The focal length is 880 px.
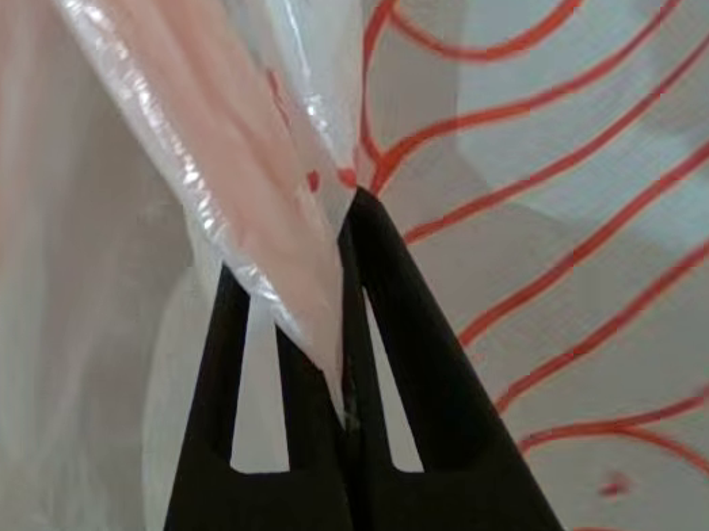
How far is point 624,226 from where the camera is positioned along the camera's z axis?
214mm

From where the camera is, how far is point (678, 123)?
0.729 ft

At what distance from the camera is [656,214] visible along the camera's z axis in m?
0.218

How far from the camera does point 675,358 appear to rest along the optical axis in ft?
0.702
